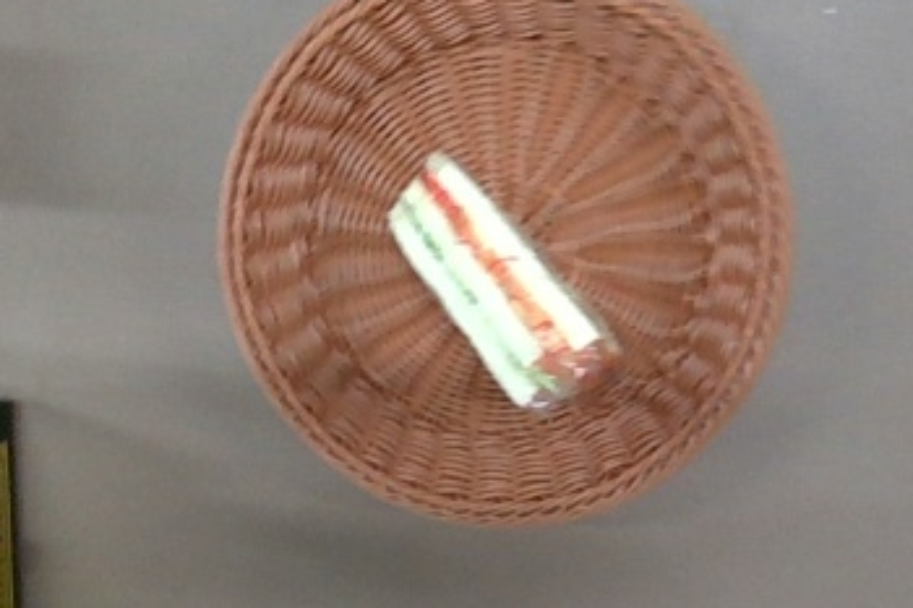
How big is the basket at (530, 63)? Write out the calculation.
Actual span ≈ 29.0 cm
Opposite edges: (304, 31), (708, 436)
Span in pixels = sqrt((708 - 304)^2 + (436 - 31)^2) = 572 px
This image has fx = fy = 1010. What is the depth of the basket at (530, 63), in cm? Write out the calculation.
Depth = focal length * actual span / span in pixels = 1010 * 29.0 / 572 = 51.2 cm
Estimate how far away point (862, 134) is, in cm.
55.1
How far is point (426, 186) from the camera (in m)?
0.522
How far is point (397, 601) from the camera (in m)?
0.633
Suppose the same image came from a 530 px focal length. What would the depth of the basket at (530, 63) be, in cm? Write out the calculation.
Depth = focal length * actual span / span in pixels = 530 * 29.0 / 572 = 26.9 cm
